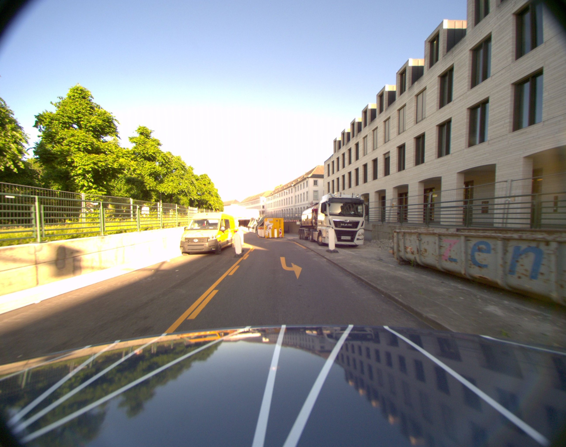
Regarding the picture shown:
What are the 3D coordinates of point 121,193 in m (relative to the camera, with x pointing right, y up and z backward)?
(-21.99, 4.32, -26.93)

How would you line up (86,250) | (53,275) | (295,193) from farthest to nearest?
(295,193)
(86,250)
(53,275)

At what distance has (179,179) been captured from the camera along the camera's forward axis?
905 inches

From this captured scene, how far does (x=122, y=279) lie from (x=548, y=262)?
10129 mm

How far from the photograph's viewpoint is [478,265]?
415 cm

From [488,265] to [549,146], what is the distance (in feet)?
35.0

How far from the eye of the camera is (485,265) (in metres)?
4.08

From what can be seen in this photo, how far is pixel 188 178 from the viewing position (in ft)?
91.6

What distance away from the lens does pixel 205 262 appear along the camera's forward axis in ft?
31.1

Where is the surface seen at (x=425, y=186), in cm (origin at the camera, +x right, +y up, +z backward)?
(1447, 397, -2035)

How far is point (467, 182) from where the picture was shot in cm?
1621

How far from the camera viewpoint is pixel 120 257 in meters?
7.69

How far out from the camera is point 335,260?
8.48 metres

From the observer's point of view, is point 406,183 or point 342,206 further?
point 406,183

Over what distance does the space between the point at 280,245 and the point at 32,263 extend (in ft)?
42.0

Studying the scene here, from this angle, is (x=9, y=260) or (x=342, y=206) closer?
(x=9, y=260)

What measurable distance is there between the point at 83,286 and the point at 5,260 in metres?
1.59

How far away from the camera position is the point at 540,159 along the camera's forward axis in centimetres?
1069

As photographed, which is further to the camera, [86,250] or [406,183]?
[406,183]

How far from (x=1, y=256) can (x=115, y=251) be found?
3.13 m

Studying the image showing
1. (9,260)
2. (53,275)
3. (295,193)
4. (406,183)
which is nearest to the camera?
(9,260)

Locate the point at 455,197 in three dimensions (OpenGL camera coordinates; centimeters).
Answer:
(1205, 198, -1394)

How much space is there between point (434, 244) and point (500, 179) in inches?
411
